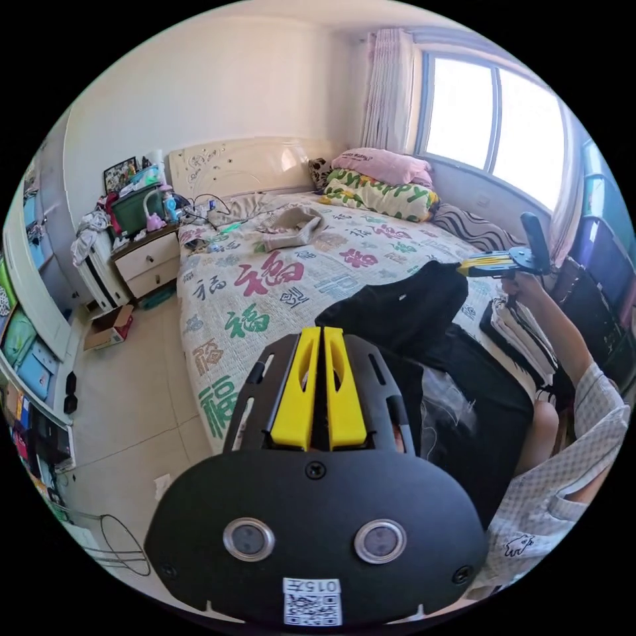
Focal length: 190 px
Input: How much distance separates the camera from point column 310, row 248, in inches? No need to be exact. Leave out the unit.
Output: 30
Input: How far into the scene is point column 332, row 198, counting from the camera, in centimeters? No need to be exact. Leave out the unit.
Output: 138
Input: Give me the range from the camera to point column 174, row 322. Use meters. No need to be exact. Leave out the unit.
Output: 1.10
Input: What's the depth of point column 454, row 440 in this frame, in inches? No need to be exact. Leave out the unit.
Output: 10
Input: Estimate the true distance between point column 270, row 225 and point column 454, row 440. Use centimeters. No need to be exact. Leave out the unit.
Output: 111
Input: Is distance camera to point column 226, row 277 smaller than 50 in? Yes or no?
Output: Yes
